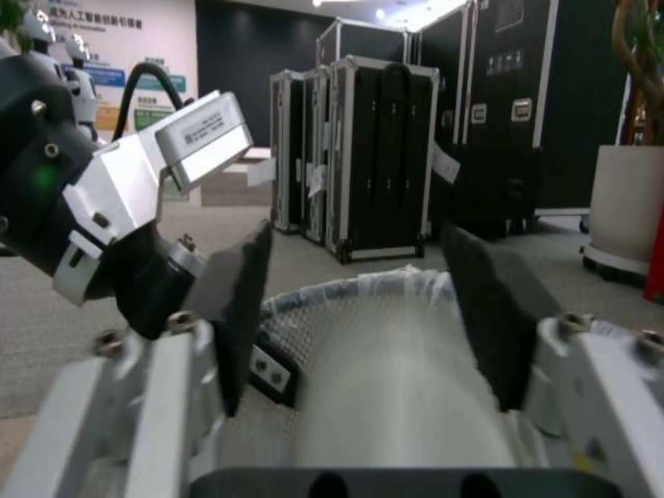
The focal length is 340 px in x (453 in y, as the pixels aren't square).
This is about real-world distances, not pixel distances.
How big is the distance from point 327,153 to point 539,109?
4.707 ft

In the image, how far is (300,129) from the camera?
191.1 centimetres

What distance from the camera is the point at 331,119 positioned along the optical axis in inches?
61.58

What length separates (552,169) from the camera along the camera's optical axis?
2.214 meters

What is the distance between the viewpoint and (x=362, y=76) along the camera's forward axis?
1457mm

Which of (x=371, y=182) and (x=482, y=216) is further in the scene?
(x=482, y=216)

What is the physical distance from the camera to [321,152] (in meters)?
1.705

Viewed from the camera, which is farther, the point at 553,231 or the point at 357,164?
the point at 553,231

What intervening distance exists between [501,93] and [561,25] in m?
0.421

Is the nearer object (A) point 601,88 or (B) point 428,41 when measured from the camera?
(A) point 601,88

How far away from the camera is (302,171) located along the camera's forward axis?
1.911 m

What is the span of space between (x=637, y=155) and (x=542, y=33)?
0.911 meters

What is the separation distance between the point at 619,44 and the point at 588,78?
2.291ft

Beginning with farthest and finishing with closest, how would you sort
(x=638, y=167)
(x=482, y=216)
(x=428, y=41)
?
(x=428, y=41) > (x=482, y=216) > (x=638, y=167)

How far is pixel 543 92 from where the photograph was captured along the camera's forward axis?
6.803 ft

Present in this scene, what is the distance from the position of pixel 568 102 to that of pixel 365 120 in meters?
1.563

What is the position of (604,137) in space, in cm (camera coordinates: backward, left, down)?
(-229.2, -187.4, -58.0)

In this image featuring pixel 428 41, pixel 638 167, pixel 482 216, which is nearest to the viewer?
pixel 638 167

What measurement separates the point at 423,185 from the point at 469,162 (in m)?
0.420

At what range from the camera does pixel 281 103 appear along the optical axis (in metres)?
1.932

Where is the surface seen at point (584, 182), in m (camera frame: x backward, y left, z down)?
(-2.320, -1.755, -0.350)

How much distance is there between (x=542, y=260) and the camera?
1.721 metres

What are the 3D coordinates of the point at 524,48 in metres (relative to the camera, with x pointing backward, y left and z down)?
(-2.152, -1.240, -0.977)
